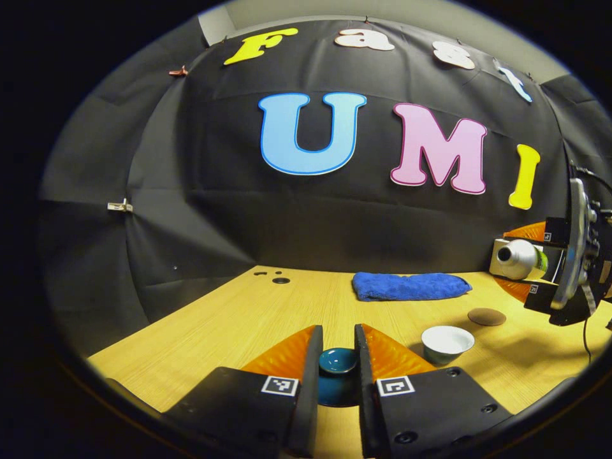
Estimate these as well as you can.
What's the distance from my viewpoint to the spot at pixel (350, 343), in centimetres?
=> Close to 28.9 centimetres.
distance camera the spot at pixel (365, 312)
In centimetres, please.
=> 40.5 centimetres, roughly.
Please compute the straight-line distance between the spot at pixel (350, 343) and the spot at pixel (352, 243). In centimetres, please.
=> Roughly 40.7 centimetres.
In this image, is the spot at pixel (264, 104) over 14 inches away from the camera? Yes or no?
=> Yes.
